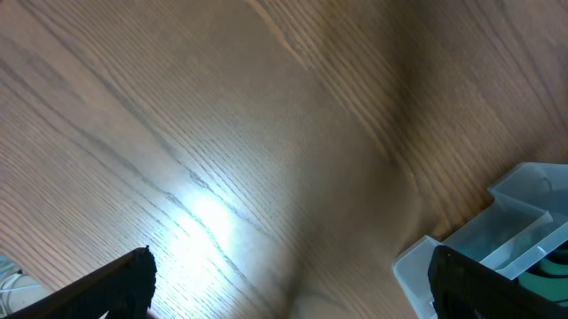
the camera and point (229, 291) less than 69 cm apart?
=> Yes.
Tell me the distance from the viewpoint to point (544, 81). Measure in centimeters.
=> Approximately 37.1 cm.
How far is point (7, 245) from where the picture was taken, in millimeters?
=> Approximately 374 mm.
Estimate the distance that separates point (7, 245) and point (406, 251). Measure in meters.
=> Approximately 0.532 m.
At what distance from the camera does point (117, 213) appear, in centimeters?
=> Approximately 37.3 cm.
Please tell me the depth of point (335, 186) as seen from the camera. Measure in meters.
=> Approximately 0.379 m.
